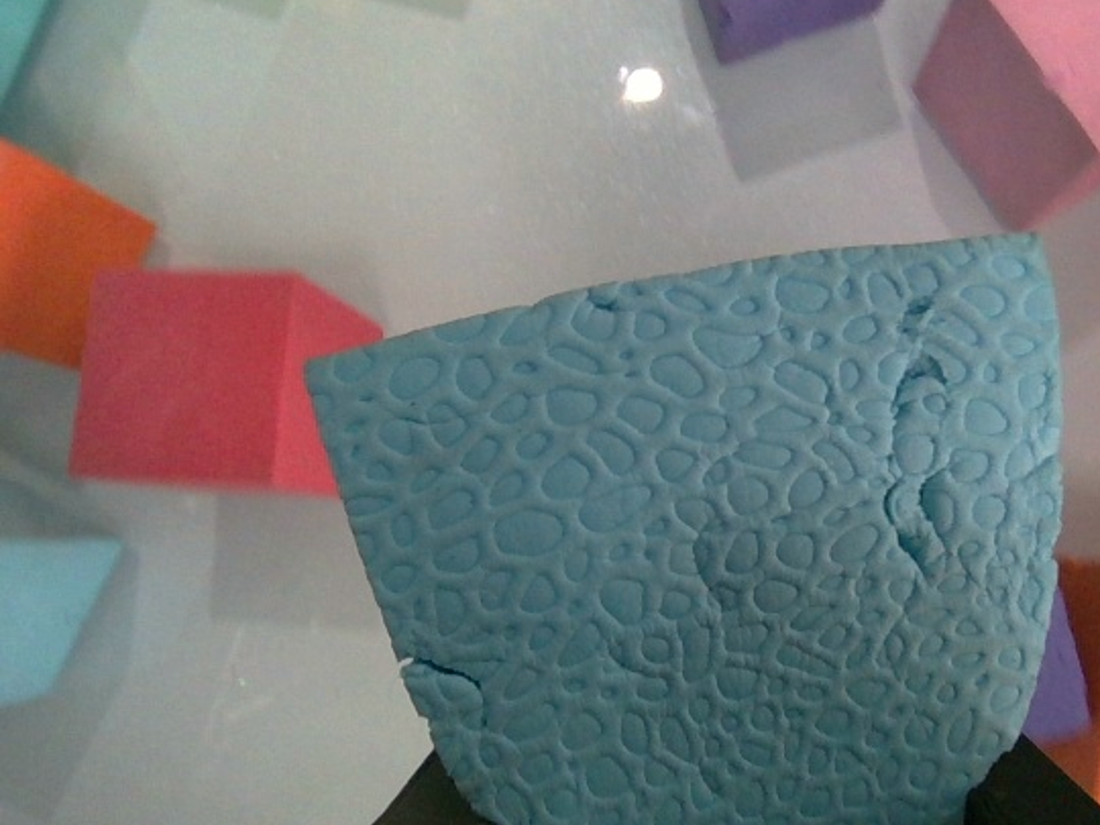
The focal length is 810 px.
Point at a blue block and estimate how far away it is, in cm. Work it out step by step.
Location: (707, 532)
Edges: (395, 639), (1052, 560)
Size in the image = sqrt((1052 - 395)^2 + (639 - 560)^2) = 662 px
Physical size ≈ 5.4 cm
Distance = focal length * physical size / size in the image = 810 * 5.4 / 662 = 6.6 cm
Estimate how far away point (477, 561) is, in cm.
6.5
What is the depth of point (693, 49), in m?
0.276
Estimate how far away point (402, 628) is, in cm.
6.6
